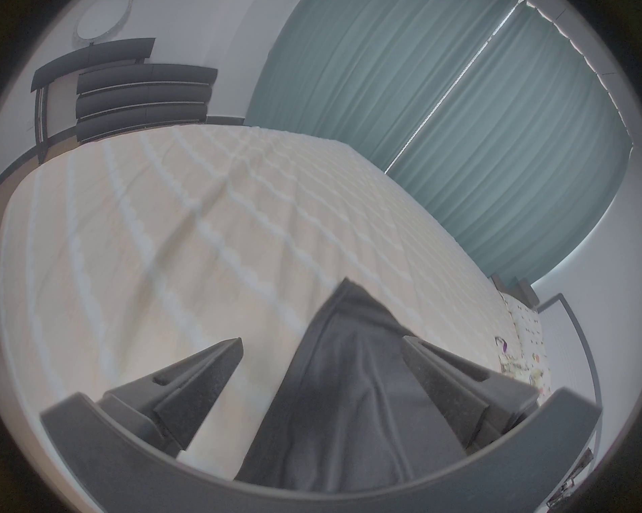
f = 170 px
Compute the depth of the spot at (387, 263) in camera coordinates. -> Around 32.2 cm.
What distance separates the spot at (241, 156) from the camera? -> I'd say 31.3 cm.
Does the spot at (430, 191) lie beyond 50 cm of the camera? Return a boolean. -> True
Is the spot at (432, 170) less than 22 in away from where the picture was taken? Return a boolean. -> False
